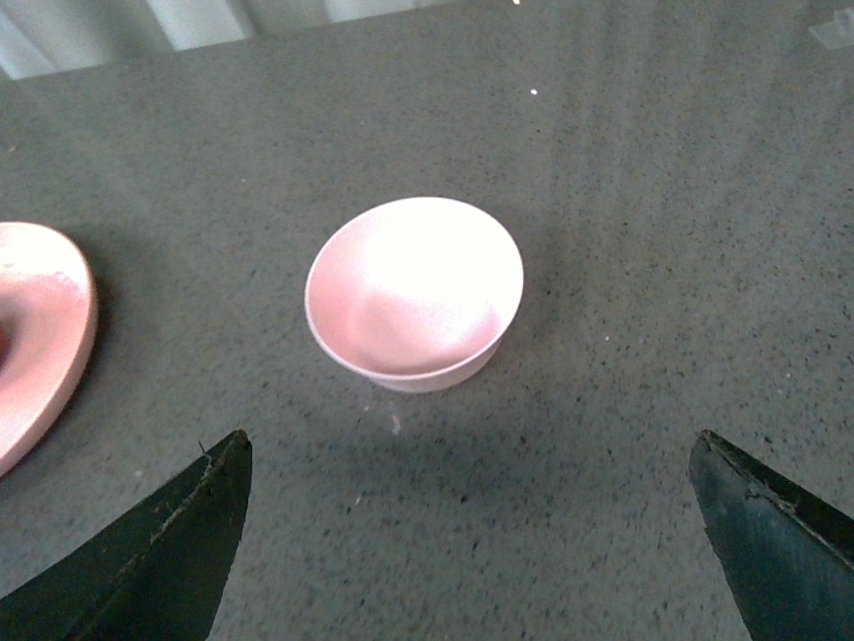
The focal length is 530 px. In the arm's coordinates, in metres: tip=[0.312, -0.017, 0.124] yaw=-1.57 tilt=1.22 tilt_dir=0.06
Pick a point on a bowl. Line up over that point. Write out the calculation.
Bowl: at (414, 287)
Where the gripper would land: (505, 626)
Offset right in the picture ≈ -0.042 m
Offset up in the picture ≈ 0.189 m
Picture right, in the arm's axes = (cos(yaw), sin(yaw)) = (cos(-1.57), sin(-1.57)) = (0.001, -1.000)
Picture up, in the arm's axes = (-sin(yaw), cos(yaw)) = (1.000, 0.001)
Move = offset right * picture right + offset up * picture up = -0.042 * (0.001, -1.000) + 0.189 * (1.000, 0.001) = (0.189, 0.042) m
New position = tip + move = (0.312, -0.017) + (0.189, 0.042) = (0.501, 0.025) m
Length of the move = sqrt(0.189^2 + 0.042^2) = 0.194 m
Already lined up (within 0.02 m)? 0.194 >= 0.02, so no
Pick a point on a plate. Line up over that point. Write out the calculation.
Plate: at (48, 303)
Where the gripper would land: (505, 626)
Offset right in the picture ≈ -0.304 m
Offset up in the picture ≈ 0.200 m
Picture right, in the arm's axes = (cos(yaw), sin(yaw)) = (cos(-1.57), sin(-1.57)) = (0.001, -1.000)
Picture up, in the arm's axes = (-sin(yaw), cos(yaw)) = (1.000, 0.001)
Move = offset right * picture right + offset up * picture up = -0.304 * (0.001, -1.000) + 0.200 * (1.000, 0.001) = (0.200, 0.304) m
New position = tip + move = (0.312, -0.017) + (0.200, 0.304) = (0.512, 0.287) m
Length of the move = sqrt(0.200^2 + 0.304^2) = 0.364 m
Already lined up (within 0.02 m)? 0.364 >= 0.02, so no
